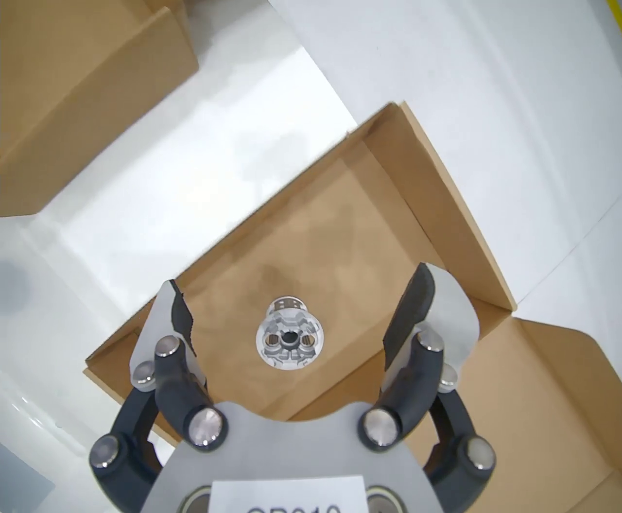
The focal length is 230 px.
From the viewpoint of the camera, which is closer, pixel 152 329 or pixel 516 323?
pixel 152 329

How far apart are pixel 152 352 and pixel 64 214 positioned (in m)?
0.23

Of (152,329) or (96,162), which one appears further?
(96,162)

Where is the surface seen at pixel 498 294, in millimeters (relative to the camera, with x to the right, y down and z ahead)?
(184, 38, 210)

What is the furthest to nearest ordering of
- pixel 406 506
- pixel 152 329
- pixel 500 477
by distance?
1. pixel 500 477
2. pixel 152 329
3. pixel 406 506

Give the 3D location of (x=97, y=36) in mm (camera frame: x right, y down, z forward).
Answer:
(-189, -202, 186)

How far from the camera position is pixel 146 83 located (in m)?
0.16

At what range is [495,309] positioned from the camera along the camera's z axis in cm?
22.0

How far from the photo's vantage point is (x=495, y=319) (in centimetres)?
21.2

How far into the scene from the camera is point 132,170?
0.21m

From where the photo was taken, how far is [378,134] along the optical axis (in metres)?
0.20

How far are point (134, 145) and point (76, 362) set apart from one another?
0.808ft

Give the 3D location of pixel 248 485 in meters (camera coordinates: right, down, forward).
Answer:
(-0.011, 0.048, 0.046)

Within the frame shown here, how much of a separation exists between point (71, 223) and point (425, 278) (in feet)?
1.00

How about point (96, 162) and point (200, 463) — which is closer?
point (200, 463)

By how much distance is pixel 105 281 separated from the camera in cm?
23.1

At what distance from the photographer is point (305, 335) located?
0.20 m

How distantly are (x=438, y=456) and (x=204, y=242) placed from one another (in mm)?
228

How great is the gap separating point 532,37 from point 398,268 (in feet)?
1.31

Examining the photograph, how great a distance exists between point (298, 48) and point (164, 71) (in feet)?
0.41

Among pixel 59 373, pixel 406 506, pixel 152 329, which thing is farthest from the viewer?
pixel 59 373

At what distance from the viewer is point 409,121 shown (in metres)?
0.16

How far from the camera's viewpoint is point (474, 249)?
0.20 metres
